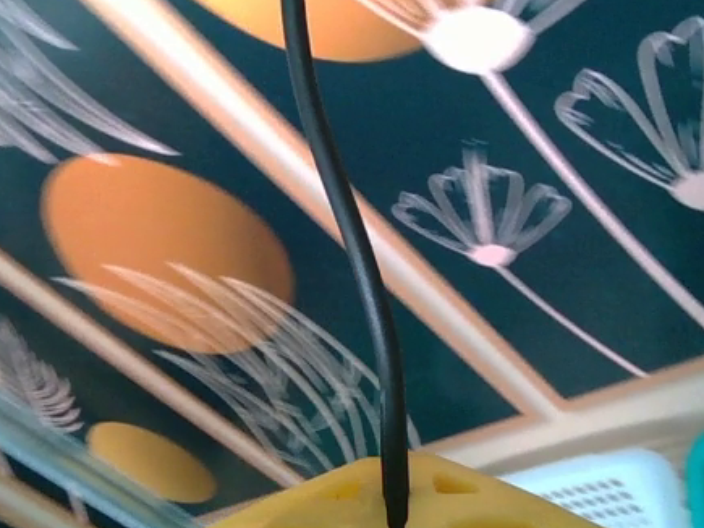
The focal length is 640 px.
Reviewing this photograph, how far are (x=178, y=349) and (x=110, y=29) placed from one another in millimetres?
329

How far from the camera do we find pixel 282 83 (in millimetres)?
413

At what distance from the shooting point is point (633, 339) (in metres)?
0.474

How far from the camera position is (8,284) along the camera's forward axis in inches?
25.81

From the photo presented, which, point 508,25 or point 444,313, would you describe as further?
point 444,313

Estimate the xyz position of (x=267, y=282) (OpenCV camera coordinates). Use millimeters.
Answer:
(-71, 16, 545)

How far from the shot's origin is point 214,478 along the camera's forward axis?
0.824m

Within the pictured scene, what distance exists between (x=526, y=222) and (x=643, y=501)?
235 mm

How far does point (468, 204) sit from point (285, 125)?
13.6 cm

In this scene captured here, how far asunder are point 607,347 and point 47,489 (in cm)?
73.0

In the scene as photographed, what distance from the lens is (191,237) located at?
21.03 inches

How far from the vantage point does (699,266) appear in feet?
1.365

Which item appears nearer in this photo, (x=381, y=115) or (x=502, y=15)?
(x=502, y=15)

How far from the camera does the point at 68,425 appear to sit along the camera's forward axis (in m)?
0.832

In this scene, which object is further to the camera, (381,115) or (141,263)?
(141,263)

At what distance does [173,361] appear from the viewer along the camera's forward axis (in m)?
0.668

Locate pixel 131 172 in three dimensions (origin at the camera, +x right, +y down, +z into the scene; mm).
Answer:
(-171, -71, 504)
